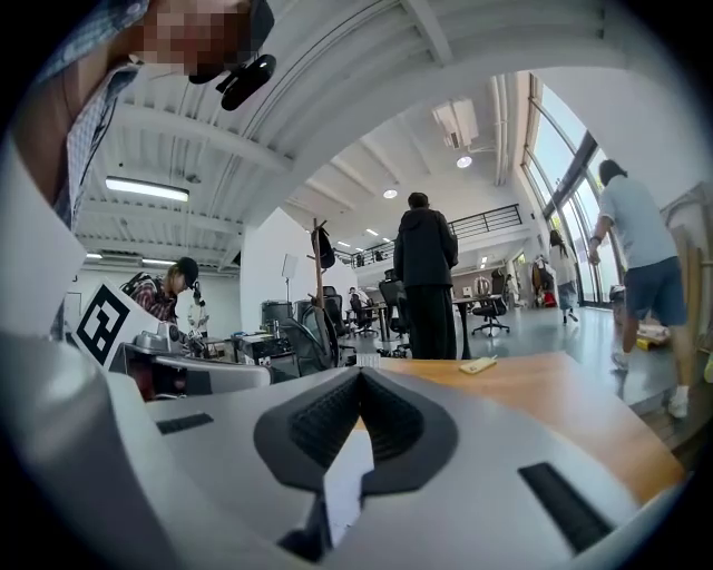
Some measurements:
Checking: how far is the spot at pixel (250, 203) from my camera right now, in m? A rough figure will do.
Approx. 2.41m.
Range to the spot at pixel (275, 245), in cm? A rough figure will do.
Approx. 343cm.
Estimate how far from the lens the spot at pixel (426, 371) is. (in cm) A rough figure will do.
Approx. 66cm.
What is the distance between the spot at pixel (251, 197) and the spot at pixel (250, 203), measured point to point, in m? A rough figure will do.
Approx. 0.16m.
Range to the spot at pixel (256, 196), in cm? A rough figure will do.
Approx. 227cm.
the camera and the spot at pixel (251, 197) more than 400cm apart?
No.
